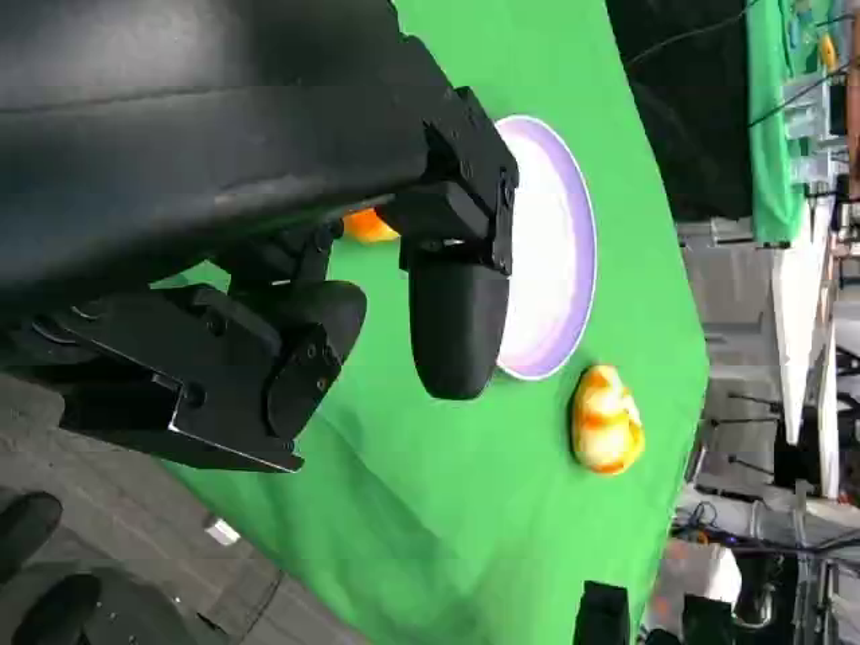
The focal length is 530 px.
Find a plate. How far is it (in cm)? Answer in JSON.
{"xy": [552, 255], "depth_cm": 45.5}
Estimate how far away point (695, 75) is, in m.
0.876
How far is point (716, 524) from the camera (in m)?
2.447
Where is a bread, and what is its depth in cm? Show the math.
Pixel: (606, 421)
Edge pixels: (607, 364), (607, 475)
Apparent size = 475 - 364 = 111 px
True size ≈ 10.2 cm
Depth = focal length * true size / apparent size = 530 * 10.2 / 111 = 48.7 cm
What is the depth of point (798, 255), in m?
1.247
